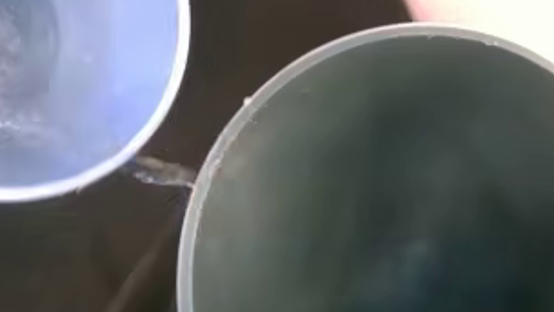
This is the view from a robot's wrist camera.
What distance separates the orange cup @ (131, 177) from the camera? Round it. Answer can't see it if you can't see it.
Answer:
can't see it
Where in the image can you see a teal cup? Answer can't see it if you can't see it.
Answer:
(422, 282)
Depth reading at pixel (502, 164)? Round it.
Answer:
4 inches or so.
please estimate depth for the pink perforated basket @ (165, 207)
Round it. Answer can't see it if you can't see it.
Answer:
can't see it
